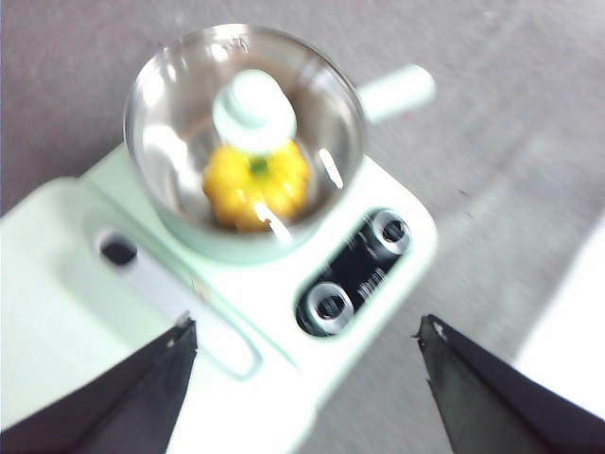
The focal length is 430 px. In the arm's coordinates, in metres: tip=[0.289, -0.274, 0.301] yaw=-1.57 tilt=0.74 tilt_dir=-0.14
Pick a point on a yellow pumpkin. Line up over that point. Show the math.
Yellow pumpkin: pixel (244, 184)
Going straight down, the gripper lands at: (278, 368)
Offset right in the picture ~ -0.029 m
Offset up in the picture ~ 0.122 m
Picture right, in the arm's axes = (cos(yaw), sin(yaw)) = (cos(-1.57), sin(-1.57)) = (0.001, -1.000)
Picture up, in the arm's axes = (-sin(yaw), cos(yaw)) = (1.000, 0.001)
Move = offset right * picture right + offset up * picture up = -0.029 * (0.001, -1.000) + 0.122 * (1.000, 0.001) = (0.122, 0.029) m
New position = tip + move = (0.289, -0.274) + (0.122, 0.029) = (0.411, -0.245) m
Distance to move = sqrt(0.122**2 + 0.029**2) = 0.125 m
Lined up before the move (within 0.02 m)? 0.125 >= 0.02, so no
